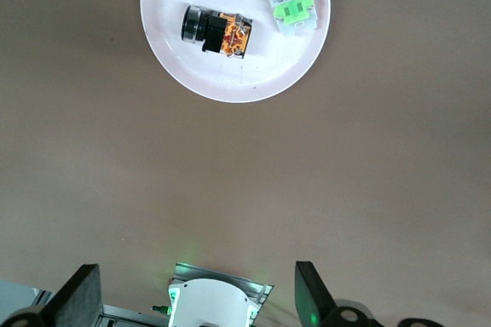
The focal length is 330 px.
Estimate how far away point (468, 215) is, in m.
0.46
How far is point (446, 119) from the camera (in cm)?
37.4
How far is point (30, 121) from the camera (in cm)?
46.9
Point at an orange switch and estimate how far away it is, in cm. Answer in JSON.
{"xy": [220, 31], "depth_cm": 32.0}
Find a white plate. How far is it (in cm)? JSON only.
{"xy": [227, 86], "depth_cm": 38.4}
